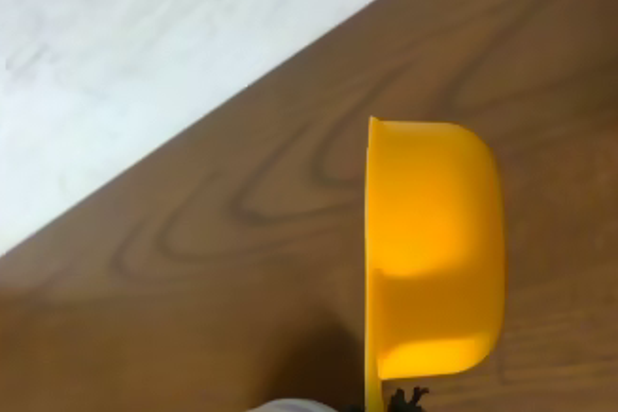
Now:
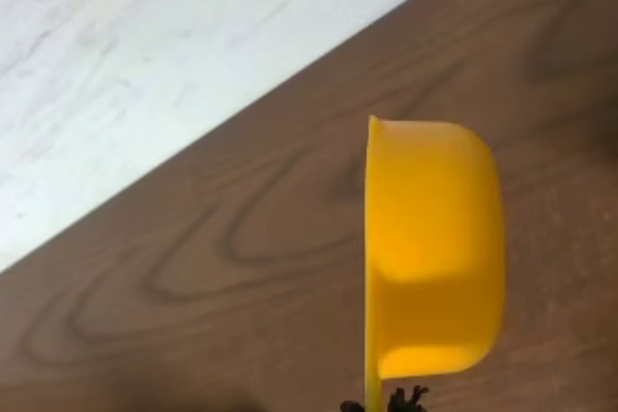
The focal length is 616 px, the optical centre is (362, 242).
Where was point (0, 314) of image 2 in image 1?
[96, 231]
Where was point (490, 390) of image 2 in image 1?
[592, 324]
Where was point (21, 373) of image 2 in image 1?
[116, 287]
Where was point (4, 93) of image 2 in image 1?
[101, 7]
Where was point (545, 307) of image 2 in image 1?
out of view
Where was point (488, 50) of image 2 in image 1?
out of view
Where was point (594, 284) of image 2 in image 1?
out of view
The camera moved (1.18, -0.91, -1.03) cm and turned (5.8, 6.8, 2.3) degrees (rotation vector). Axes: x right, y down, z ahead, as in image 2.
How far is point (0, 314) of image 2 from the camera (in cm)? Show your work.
In image 1: (96, 231)
Lens distortion: small
With the camera's turn undone = (96, 231) rotated by (-5.8, -6.8, -2.3) degrees = (4, 308)
Parallax in y = 308 - 314 = -6 px, too small to triangulate
Depth by eye ≈ 63.0 cm
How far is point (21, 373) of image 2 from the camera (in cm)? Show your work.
In image 1: (116, 287)
Lens distortion: small
With the camera's turn undone = (116, 287) rotated by (-5.8, -6.8, -2.3) degrees = (26, 367)
Parallax in y = 367 - 373 = -6 px, too small to triangulate
Depth by eye ≈ 57.4 cm
